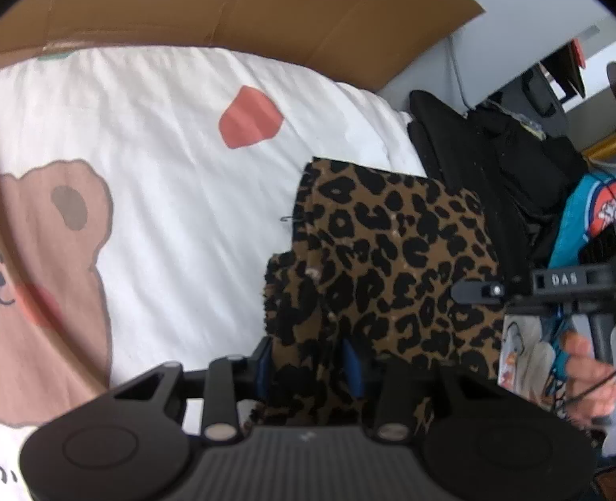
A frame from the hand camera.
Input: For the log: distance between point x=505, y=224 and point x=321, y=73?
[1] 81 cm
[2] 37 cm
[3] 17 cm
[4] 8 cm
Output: [2]
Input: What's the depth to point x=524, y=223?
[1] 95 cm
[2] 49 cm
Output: [2]
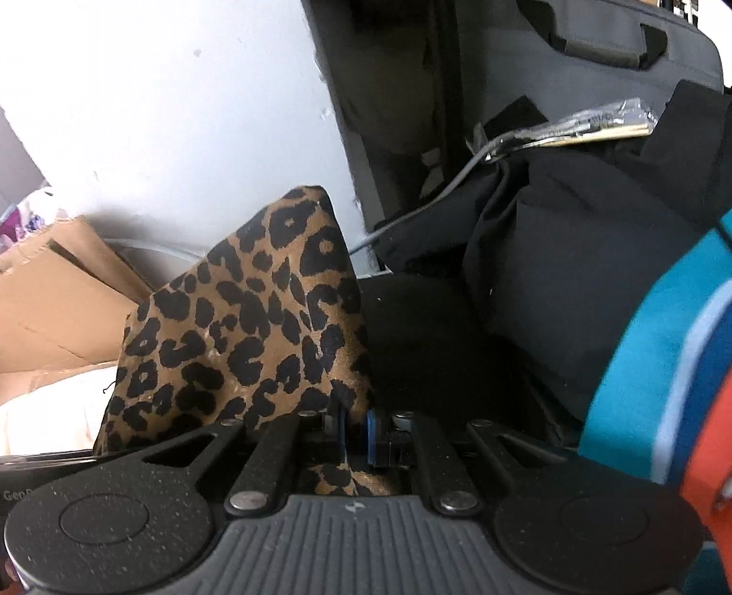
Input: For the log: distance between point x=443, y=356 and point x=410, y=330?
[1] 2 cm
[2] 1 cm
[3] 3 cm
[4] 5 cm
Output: [3]
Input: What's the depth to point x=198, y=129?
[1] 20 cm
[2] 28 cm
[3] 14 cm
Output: [1]
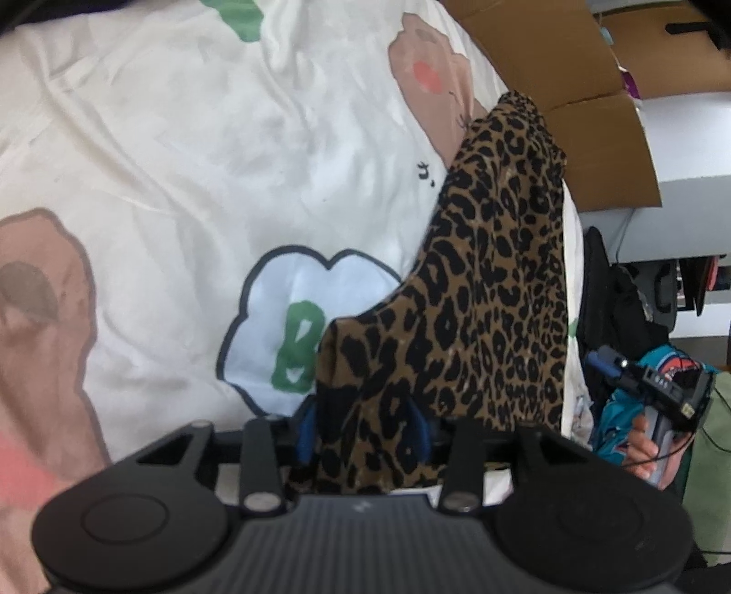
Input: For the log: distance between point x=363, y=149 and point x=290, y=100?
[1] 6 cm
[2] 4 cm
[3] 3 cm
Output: [1]
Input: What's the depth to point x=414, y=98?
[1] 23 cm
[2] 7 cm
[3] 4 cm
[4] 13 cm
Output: [1]
